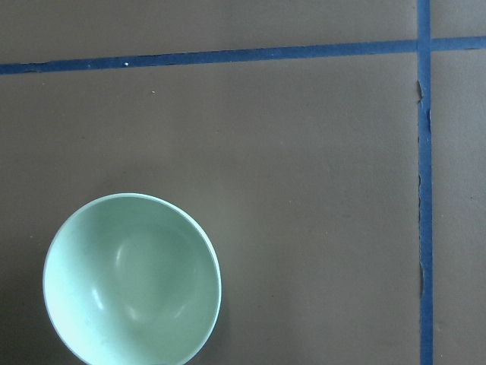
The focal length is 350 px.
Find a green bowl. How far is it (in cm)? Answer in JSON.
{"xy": [132, 277], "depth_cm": 30.1}
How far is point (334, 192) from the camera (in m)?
0.296
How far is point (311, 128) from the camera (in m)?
0.298
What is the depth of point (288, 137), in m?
0.300
